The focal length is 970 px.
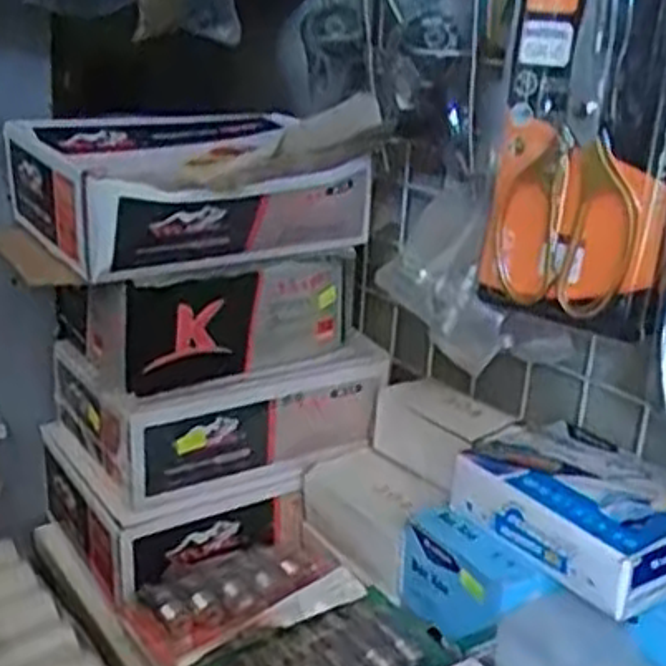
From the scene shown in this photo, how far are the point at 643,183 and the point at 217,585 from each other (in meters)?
0.354

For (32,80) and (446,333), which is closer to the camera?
(446,333)

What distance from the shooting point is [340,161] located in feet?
2.202

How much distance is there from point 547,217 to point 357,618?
27.7 cm

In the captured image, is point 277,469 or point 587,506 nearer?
point 587,506

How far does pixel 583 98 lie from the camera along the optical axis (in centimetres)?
57.0

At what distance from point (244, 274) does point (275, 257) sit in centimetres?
2.7

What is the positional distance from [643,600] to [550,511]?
0.068 m

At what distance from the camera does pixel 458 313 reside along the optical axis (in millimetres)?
654

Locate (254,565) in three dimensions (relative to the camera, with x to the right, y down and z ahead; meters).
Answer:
(-0.052, 0.154, 0.639)

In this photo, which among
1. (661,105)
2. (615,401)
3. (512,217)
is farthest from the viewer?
(615,401)

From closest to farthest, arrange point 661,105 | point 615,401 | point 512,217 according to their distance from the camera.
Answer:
point 661,105 → point 512,217 → point 615,401

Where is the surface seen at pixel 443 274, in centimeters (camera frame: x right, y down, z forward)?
(7.4, -4.0, 66.2)

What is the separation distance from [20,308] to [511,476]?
1.332ft

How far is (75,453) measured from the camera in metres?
0.744

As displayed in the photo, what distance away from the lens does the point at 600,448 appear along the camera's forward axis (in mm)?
644

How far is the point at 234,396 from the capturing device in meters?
0.690

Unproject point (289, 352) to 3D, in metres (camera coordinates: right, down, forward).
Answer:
(-0.034, 0.015, 0.740)

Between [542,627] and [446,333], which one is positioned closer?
[542,627]

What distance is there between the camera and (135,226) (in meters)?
0.607

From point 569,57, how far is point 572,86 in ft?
0.069

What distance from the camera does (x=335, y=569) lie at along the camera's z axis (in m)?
0.642

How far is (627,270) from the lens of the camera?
57.5 centimetres
